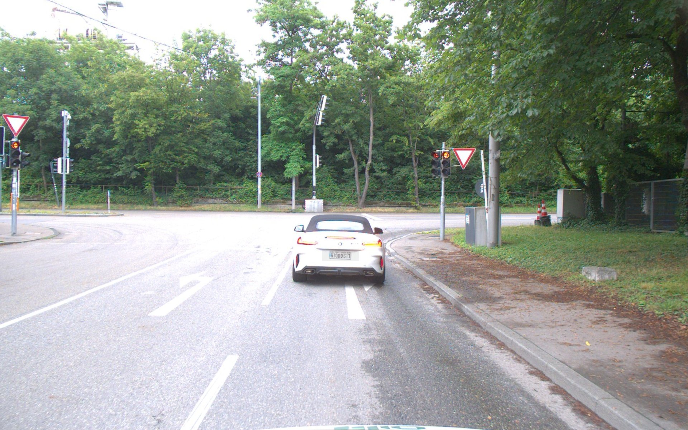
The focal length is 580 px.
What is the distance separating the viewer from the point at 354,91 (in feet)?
157

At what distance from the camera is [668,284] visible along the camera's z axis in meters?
9.18

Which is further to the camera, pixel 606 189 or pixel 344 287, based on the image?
pixel 606 189

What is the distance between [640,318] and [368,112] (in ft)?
132

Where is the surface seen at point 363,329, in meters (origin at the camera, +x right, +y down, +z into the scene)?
(0.17, 1.39, 7.14)

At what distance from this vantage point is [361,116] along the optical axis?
46375 millimetres

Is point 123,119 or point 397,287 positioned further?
point 123,119

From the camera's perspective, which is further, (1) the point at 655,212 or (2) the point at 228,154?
(2) the point at 228,154

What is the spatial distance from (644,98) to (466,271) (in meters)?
6.87

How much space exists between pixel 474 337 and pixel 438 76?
34.9ft

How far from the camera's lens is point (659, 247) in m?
14.4

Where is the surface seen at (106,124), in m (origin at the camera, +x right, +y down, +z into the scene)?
(-20.16, -6.93, 48.07)

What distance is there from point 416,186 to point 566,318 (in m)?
39.2

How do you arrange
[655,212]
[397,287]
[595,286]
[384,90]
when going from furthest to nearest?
[384,90], [655,212], [397,287], [595,286]

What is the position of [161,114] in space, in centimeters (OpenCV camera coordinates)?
(-1429, -704, 4384)

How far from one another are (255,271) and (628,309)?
7.73m

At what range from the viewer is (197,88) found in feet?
153

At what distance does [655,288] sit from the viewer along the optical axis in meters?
9.14

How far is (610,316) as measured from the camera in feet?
24.7

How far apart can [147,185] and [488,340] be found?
42354mm

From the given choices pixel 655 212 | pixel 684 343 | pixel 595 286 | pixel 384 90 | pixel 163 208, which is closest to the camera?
pixel 684 343

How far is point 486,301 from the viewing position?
344 inches

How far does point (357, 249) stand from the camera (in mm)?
10989
